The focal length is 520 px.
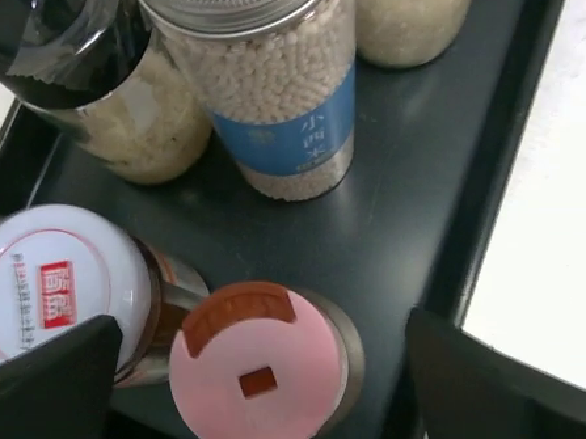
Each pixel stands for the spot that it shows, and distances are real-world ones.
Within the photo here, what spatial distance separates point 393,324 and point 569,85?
145 millimetres

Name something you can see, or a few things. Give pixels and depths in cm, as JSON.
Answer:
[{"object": "pink-capped brown spice jar", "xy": [257, 384], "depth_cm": 13.2}]

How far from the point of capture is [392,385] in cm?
22.9

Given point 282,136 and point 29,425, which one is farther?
point 282,136

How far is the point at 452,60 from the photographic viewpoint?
0.268 m

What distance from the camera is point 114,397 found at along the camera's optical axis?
241 mm

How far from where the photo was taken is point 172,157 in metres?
0.250

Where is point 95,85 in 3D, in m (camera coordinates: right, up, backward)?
(-0.070, 0.047, -0.183)

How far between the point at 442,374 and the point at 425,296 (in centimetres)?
12.5

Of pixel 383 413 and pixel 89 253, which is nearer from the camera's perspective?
pixel 89 253

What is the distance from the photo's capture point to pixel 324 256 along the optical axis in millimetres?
249

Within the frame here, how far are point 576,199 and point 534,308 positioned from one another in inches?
2.18

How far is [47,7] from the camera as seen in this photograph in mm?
170

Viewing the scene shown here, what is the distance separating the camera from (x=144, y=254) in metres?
0.167

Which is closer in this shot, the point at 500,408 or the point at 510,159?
the point at 500,408

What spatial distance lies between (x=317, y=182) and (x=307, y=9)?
0.115 meters

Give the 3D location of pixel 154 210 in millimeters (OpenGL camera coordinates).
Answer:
(-71, 4, -264)

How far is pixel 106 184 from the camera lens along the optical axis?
27.1 centimetres
